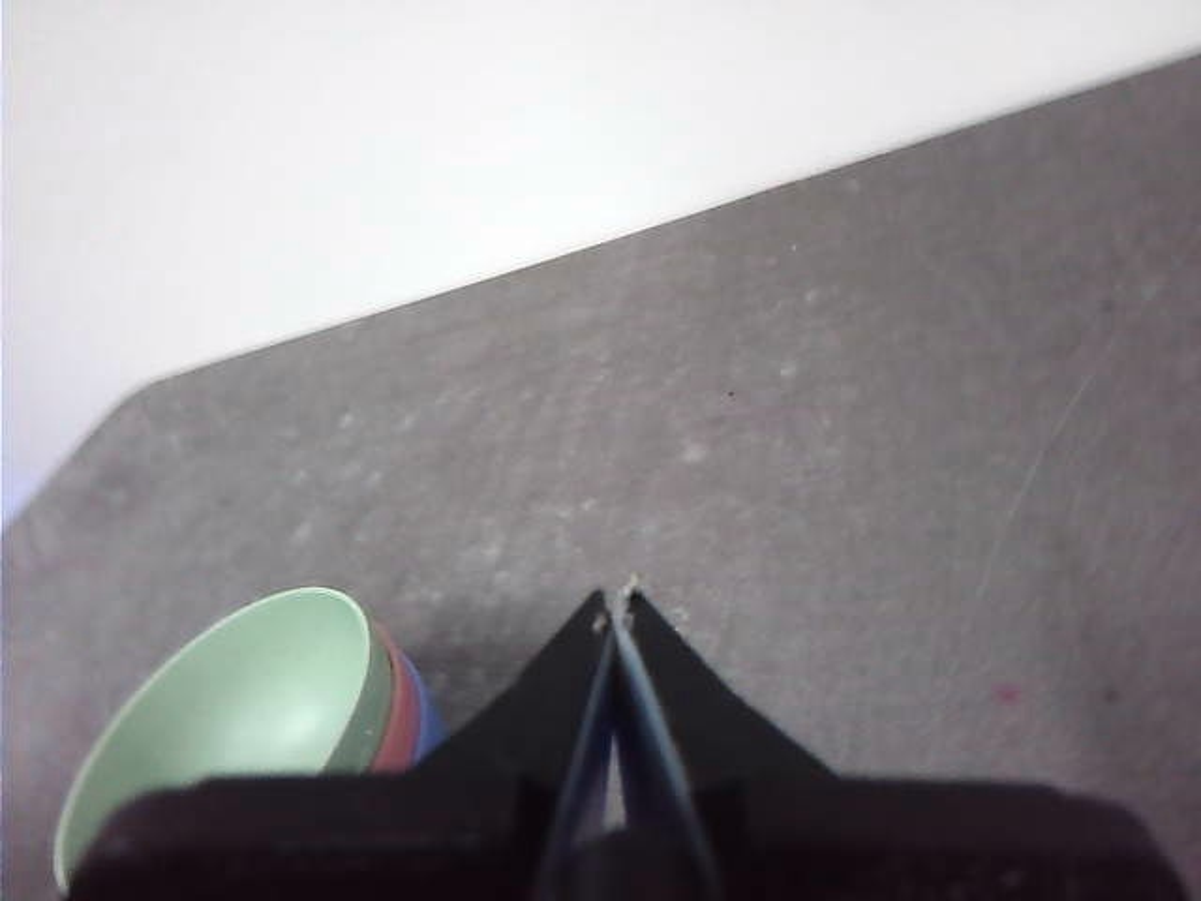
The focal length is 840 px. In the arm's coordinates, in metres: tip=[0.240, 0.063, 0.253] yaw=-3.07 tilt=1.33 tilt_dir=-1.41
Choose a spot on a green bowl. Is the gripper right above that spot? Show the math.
Green bowl: pixel (282, 689)
Going straight down, the gripper lands: below the image
Offset right in the image ≈ -0.241 m
Offset up in the image ≈ 0.181 m
Image right, in the arm's axes = (cos(yaw), sin(yaw)) = (cos(-3.07), sin(-3.07)) = (-0.997, -0.072)
Image up, in the arm's axes = (-sin(yaw), cos(yaw)) = (0.072, -0.997)
Move = offset right × image right + offset up × image up = -0.241 × (-0.997, -0.072) + 0.181 × (0.072, -0.997) = (0.253, -0.163) m
New position = tip + move = (0.240, 0.063) + (0.253, -0.163) = (0.493, -0.100) m
Length of the move = √(0.253² + (-0.163)²) = 0.301 m
Lined up (within 0.02 m)? 0.301 ≥ 0.02, so no
